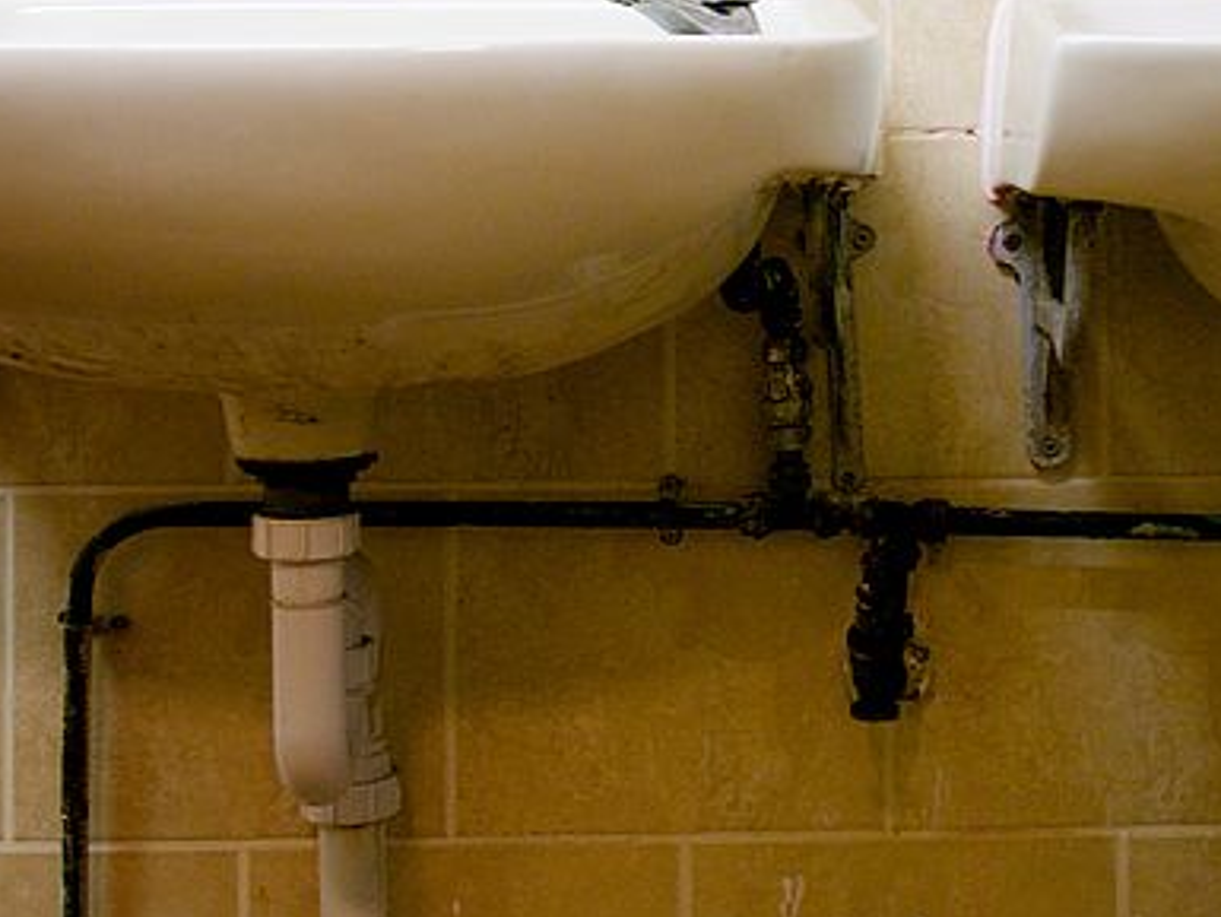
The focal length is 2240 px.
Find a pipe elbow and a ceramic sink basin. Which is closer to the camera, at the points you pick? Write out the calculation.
Pipe elbow: pixel (312, 683), depth ~ 103.8 cm
Ceramic sink basin: pixel (242, 172), depth ~ 83.6 cm
Comparison: 83.6 < 103.8
Answer: ceramic sink basin
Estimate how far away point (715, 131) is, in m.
0.876
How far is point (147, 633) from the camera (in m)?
1.143
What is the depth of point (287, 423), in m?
1.014
